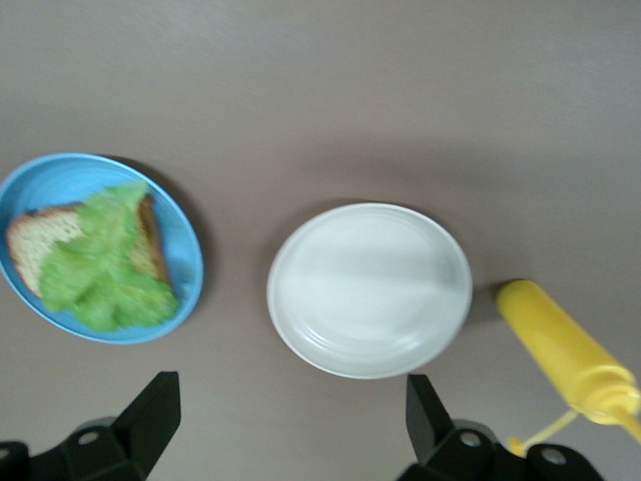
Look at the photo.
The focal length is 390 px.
Which side of the yellow squeeze bottle located at (599, 390), right or left as the camera sees it, would you poke so that it slides closer to the green lettuce leaf? Right.
If the green lettuce leaf were nudged away from the picture's centre line, which way would it travel, right or left? Left.
Suppose the picture is drawn on a screen starting at its top row. Which shows up first, the green lettuce leaf or the yellow squeeze bottle located at (599, 390)? The green lettuce leaf.
